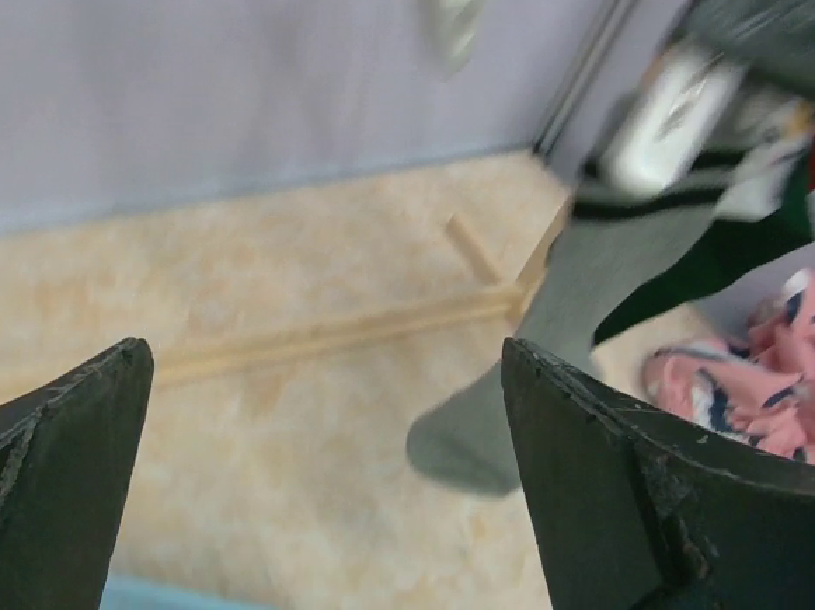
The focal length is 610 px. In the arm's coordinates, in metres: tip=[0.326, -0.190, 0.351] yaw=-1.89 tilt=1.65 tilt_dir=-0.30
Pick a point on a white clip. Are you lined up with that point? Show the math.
White clip: pixel (681, 115)
Spot straight below the gripper: below the image
Error right in the image ~ 0.087 m
Error up in the image ~ 0.054 m
Image right, in the arm's axes = (cos(yaw), sin(yaw)) = (cos(-1.89), sin(-1.89)) = (-0.314, -0.949)
Image up, in the arm's axes = (-sin(yaw), cos(yaw)) = (0.949, -0.314)
Move = error right * image right + error up * image up = 0.087 * (-0.314, -0.949) + 0.054 * (0.949, -0.314) = (0.024, -0.100) m
New position = tip + move = (0.326, -0.190) + (0.024, -0.100) = (0.350, -0.290) m
Distance to move = sqrt(0.024**2 + (-0.100)**2) = 0.103 m
Lined up (within 0.02 m)? 0.103 >= 0.02, so no
